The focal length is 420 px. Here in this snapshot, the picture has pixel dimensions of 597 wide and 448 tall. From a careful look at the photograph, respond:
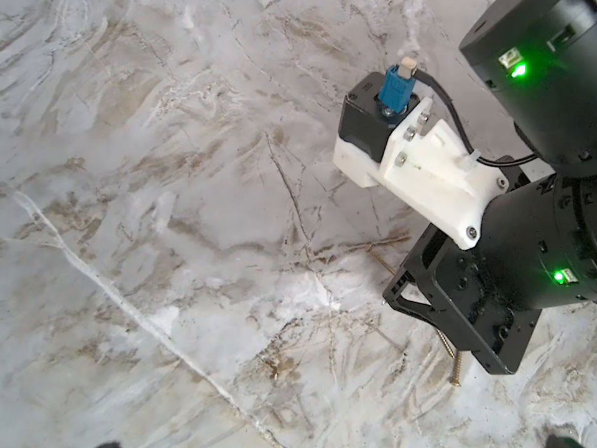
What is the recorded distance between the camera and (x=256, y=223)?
322 mm

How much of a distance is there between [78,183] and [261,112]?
5.65 inches

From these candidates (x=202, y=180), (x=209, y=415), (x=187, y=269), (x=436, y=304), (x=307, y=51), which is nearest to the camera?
(x=436, y=304)

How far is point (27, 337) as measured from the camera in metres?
0.287

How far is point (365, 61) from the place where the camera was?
1.240 ft

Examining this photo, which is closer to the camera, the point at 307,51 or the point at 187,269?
the point at 187,269

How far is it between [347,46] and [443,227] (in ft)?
0.777

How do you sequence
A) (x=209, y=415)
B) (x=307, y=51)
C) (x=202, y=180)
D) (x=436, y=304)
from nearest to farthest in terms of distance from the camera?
(x=436, y=304) < (x=209, y=415) < (x=202, y=180) < (x=307, y=51)

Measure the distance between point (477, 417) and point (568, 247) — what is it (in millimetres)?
177

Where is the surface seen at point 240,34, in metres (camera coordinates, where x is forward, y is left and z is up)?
(0.375, 0.048, 0.154)

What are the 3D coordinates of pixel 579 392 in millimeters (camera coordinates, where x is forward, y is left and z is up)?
(300, -215, -120)

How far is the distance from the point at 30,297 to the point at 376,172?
23.9cm

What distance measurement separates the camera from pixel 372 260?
320 mm

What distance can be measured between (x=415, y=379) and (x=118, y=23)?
0.355m

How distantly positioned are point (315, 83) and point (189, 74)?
10.4cm

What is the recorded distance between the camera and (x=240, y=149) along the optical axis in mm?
340

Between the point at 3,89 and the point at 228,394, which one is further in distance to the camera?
the point at 3,89

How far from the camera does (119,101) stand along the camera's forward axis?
345 millimetres

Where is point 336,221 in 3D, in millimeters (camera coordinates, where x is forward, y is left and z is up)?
(328, -31, 1)

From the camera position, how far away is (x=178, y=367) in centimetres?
28.7

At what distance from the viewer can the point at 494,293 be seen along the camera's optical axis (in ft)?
0.663

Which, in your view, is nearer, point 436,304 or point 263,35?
point 436,304

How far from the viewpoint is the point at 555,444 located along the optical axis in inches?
3.33
